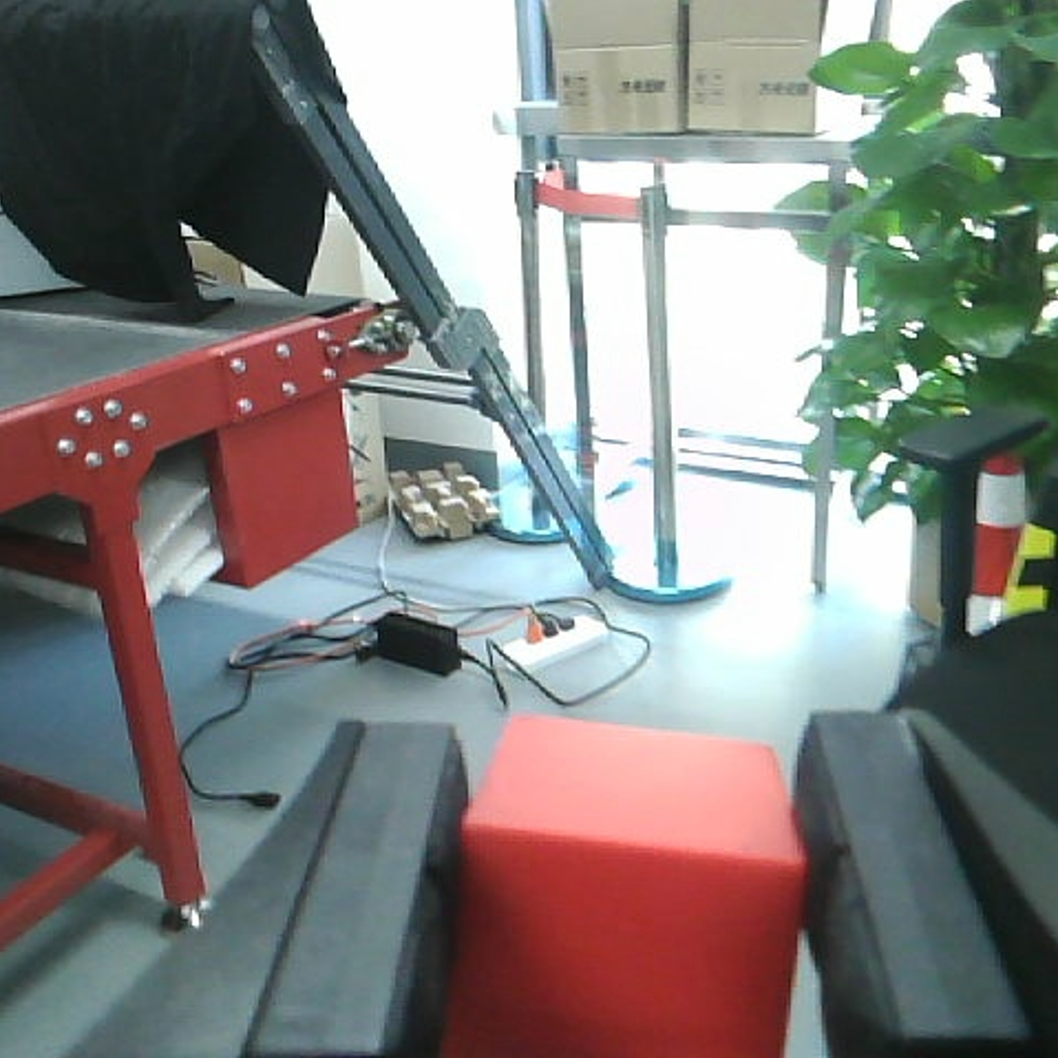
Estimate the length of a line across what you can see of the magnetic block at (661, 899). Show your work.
True span ≈ 2.9 cm
Edges: (462, 884), (801, 911)
Span in the image = √((801 − 462)² + (911 − 884)²) = 340 px
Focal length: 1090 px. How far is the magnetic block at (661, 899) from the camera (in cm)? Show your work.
Distance from the camera = focal length × true span / span in the image = 1090 × 2.9 / 340 = 9.3 cm
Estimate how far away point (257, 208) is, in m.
1.482
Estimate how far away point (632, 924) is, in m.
0.093
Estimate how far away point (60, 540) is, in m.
1.338
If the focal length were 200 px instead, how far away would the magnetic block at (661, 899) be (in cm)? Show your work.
Distance from the camera = focal length × true span / span in the image = 200 × 2.9 / 340 = 1.7 cm
